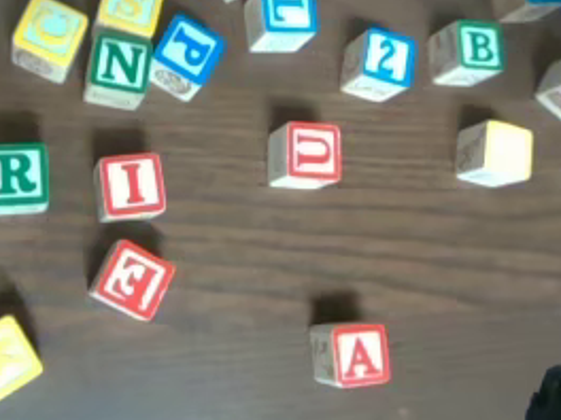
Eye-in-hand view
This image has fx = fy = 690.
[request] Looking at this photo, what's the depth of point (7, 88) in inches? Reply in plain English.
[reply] Maybe 13.5 inches.
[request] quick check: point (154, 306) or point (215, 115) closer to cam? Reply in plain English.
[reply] Closer: point (154, 306)
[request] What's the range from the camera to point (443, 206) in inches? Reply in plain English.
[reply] About 17.0 inches.
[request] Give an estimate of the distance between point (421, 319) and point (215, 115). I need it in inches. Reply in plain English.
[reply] About 6.6 inches.
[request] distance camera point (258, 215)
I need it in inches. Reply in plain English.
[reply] Approximately 15.2 inches.
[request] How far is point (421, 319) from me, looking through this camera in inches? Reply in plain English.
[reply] Looks like 16.4 inches.
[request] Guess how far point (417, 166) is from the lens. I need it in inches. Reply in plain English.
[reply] Somewhere near 16.9 inches.
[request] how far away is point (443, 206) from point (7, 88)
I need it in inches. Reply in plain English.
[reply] Approximately 10.3 inches.
